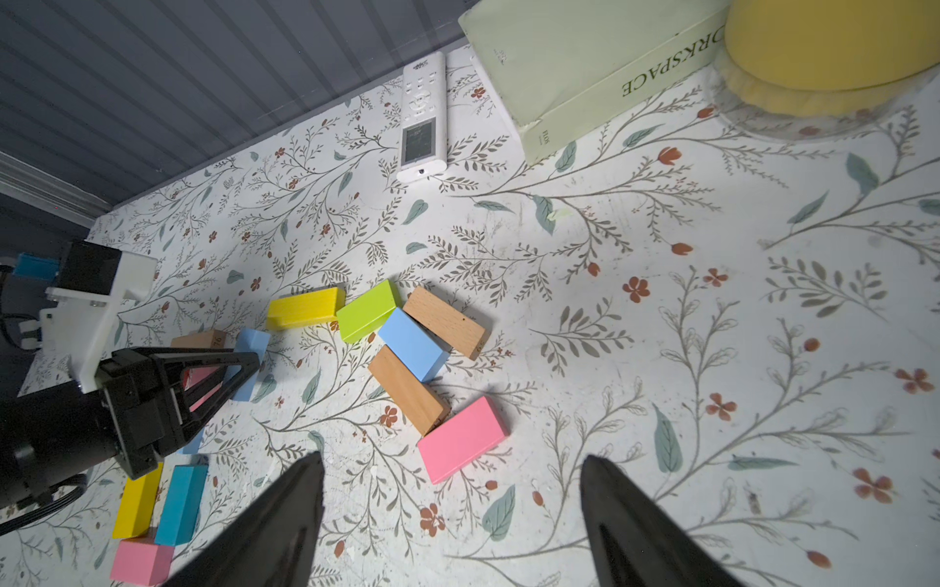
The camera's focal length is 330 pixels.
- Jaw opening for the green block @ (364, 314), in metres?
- approx. 0.035 metres
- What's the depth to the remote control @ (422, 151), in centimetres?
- approx. 33.6 centimetres
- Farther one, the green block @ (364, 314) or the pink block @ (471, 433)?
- the green block
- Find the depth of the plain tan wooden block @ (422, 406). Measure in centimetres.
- approx. 25.0 centimetres
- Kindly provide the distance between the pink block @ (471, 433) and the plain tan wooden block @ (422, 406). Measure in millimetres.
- approx. 43 millimetres
